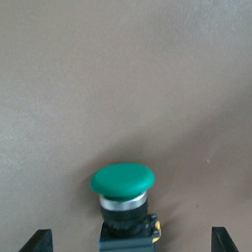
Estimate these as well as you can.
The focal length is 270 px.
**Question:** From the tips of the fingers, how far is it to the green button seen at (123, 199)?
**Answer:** Something like 25 mm.

